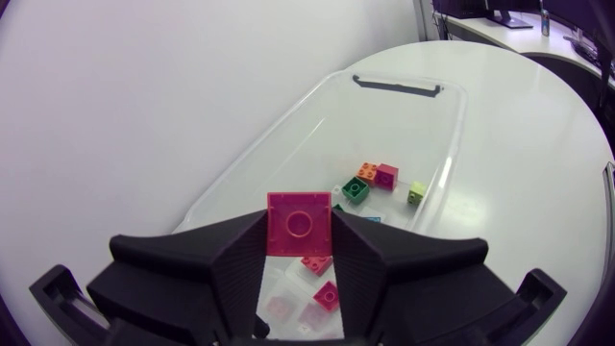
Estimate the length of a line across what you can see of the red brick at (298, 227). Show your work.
Physical span ~ 3.1 cm
Edges: (298, 192), (298, 256)
Span in the image = 256 - 192 = 64 px
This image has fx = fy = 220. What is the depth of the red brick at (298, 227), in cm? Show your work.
Distance = focal length * physical span / span in the image = 220 * 3.1 / 64 = 10.7 cm
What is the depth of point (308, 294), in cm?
25.8
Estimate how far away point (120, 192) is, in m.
0.34
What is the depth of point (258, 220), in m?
0.08
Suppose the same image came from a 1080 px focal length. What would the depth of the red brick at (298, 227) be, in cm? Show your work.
Distance = focal length * physical span / span in the image = 1080 * 3.1 / 64 = 52.3 cm
